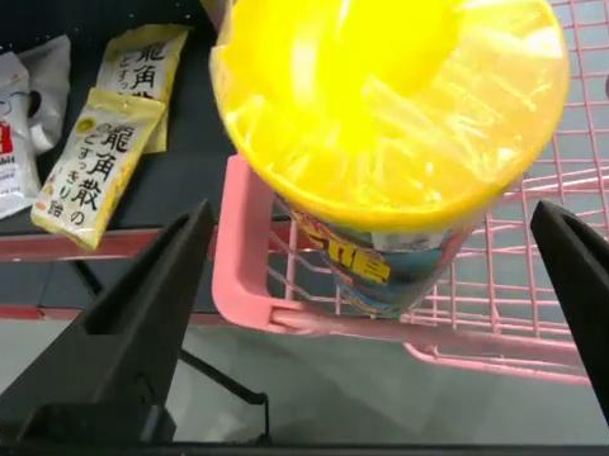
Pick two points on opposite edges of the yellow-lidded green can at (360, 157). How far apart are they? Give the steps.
True span ~ 5.0 cm
Edge pixels: (245, 157), (534, 157)
Span in pixels = 534 - 245 = 289 px
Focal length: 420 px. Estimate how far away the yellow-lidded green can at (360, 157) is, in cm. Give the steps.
Depth = focal length * true span / span in pixels = 420 * 5.0 / 289 = 7.3 cm
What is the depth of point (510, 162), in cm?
6.9
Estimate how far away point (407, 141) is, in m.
0.07
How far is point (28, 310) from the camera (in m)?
1.04
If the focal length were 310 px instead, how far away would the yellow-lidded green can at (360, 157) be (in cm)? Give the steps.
Depth = focal length * true span / span in pixels = 310 * 5.0 / 289 = 5.4 cm
